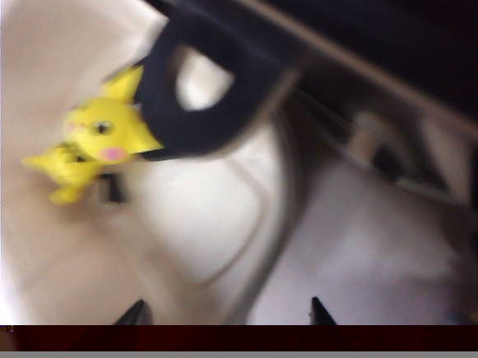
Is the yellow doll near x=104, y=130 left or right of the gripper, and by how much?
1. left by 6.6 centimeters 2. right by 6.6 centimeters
1
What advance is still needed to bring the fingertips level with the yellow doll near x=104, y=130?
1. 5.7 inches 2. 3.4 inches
2
